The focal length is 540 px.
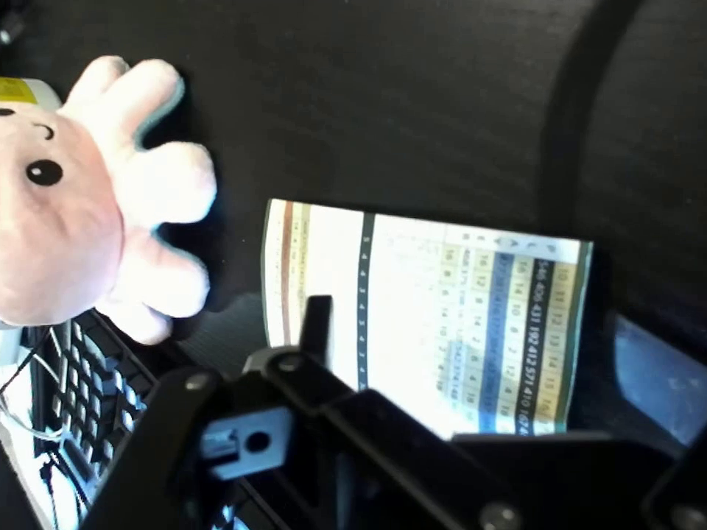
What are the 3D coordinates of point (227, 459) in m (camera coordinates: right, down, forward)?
(-0.026, 0.041, 0.114)

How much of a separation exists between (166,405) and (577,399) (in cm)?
12.4

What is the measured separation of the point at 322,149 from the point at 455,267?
0.083m

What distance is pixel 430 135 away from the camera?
187 mm

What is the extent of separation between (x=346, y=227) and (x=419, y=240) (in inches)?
1.42

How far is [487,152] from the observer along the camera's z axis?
17.2 centimetres

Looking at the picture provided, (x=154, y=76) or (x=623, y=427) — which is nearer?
(x=623, y=427)

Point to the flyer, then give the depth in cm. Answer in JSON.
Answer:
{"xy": [404, 295], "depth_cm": 19.5}

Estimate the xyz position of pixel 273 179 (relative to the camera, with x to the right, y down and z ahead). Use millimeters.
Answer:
(-37, -40, 252)

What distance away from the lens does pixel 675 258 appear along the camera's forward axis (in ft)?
0.459

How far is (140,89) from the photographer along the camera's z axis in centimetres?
28.3

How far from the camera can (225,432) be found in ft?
0.360

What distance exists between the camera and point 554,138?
0.157 metres

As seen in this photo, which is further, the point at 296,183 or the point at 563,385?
the point at 296,183

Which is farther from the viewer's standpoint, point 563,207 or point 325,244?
point 325,244

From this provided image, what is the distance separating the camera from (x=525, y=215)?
16.8 cm

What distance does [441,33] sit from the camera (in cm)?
17.6

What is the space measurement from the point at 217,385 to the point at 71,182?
0.203 metres
